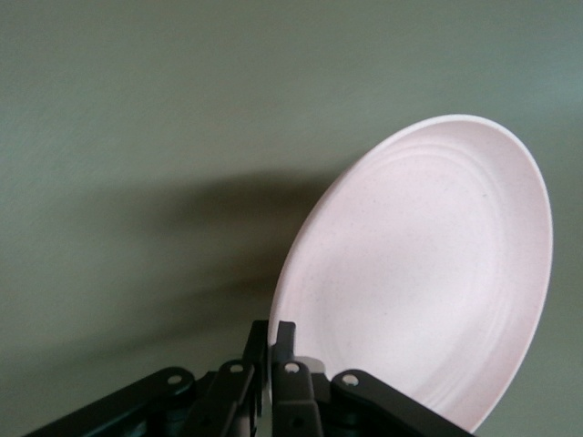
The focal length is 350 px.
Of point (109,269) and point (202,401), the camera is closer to point (202,401).
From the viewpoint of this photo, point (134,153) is 7.8 inches away.
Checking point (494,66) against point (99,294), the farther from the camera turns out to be point (494,66).
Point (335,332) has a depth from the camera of 6.7 inches.
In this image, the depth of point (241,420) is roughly 3.9 inches.
